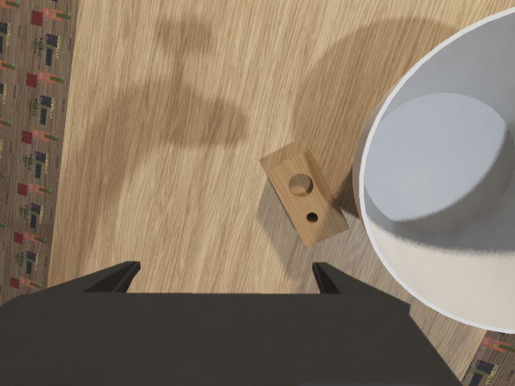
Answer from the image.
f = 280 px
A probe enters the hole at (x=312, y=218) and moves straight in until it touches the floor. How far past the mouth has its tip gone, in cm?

2.6 cm

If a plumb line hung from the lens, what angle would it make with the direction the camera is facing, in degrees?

15 deg

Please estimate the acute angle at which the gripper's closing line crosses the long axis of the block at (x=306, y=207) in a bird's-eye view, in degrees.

62 deg

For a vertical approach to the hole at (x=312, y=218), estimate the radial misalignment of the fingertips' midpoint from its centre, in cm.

5.0 cm

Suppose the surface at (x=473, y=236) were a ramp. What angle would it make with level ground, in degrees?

74 deg

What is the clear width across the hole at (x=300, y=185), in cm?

2.9 cm

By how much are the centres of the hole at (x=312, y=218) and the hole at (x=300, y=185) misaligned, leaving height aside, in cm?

4.1 cm

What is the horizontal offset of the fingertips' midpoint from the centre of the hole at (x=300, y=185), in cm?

2.8 cm

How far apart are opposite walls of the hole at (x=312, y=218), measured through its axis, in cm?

1.4 cm

